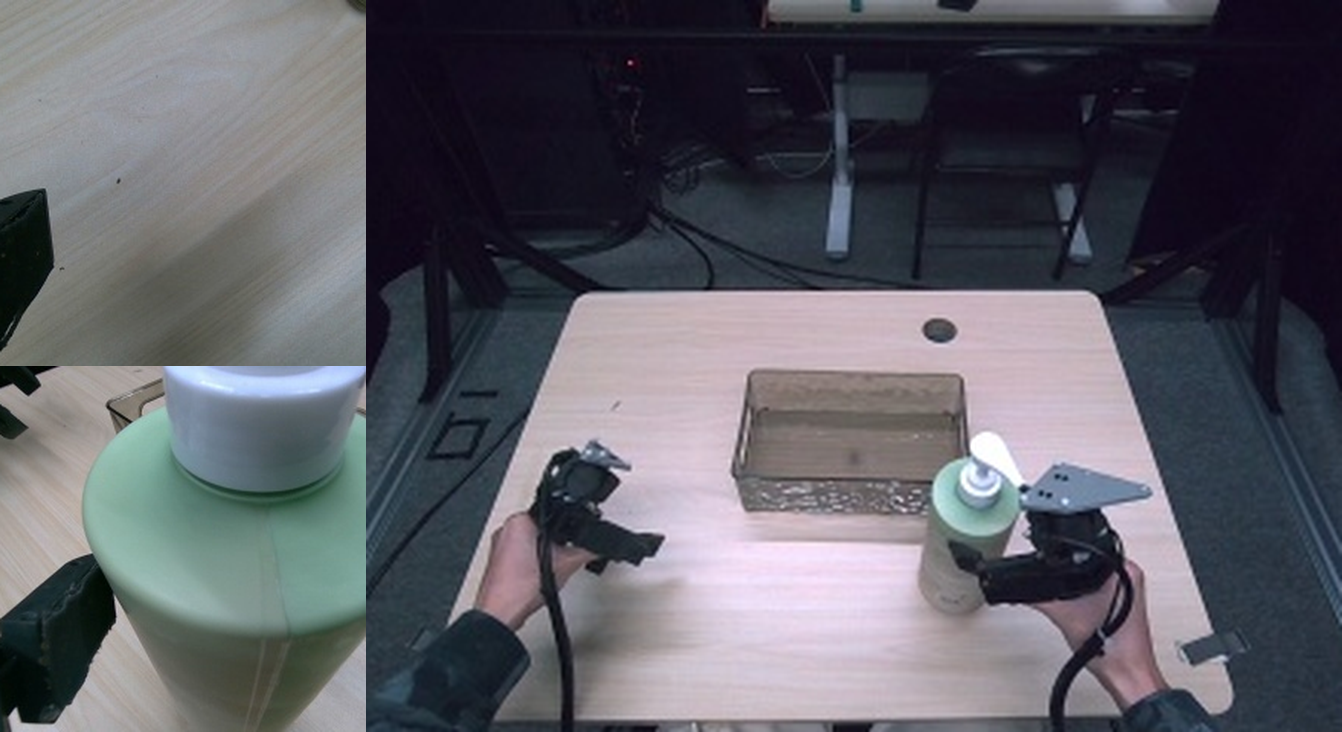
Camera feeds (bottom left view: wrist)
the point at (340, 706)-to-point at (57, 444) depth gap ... 219 mm
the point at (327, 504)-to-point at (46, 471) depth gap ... 328 mm
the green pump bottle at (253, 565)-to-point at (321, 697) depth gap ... 152 mm
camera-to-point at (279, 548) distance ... 57 mm
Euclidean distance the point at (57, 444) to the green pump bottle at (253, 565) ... 422 mm
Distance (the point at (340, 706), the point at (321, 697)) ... 13 mm
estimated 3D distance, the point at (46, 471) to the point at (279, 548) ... 382 mm
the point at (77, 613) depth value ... 76 mm
